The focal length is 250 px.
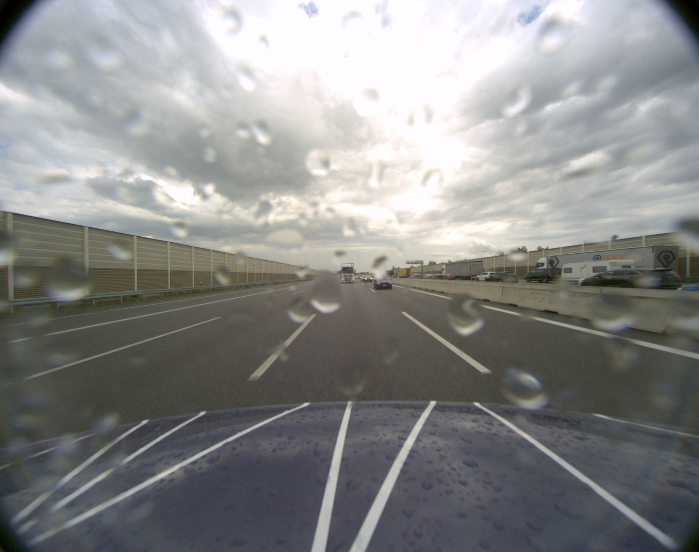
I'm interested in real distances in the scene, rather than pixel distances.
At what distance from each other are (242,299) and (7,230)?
12.8 metres

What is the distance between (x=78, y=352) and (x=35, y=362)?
27.2 inches

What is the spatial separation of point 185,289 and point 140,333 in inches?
823

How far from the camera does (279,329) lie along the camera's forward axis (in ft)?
25.6

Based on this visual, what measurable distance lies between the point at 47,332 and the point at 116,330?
2.51m

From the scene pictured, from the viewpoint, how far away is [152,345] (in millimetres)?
6414

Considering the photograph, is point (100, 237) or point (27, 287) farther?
point (100, 237)

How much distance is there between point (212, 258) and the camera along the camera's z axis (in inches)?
1335

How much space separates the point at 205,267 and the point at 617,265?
148 ft

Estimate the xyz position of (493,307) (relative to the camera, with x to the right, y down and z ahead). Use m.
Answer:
(6.28, 1.28, 10.84)

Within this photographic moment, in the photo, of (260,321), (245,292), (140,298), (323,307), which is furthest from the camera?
(245,292)

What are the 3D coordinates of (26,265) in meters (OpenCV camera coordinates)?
(-19.39, -0.79, 14.69)

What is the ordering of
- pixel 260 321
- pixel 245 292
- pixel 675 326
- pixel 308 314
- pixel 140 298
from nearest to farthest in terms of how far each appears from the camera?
pixel 675 326
pixel 260 321
pixel 308 314
pixel 140 298
pixel 245 292

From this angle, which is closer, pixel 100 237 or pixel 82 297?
pixel 82 297

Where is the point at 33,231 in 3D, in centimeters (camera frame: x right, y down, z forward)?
(-1936, -287, 1498)

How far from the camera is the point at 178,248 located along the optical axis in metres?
27.5

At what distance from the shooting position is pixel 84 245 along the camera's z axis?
17796 millimetres

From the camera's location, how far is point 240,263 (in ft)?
141

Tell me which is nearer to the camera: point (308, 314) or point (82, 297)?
point (308, 314)

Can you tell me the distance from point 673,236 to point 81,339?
167 ft

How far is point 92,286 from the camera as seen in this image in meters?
18.3

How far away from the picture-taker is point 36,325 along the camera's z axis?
10067mm

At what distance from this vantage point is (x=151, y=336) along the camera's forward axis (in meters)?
7.44
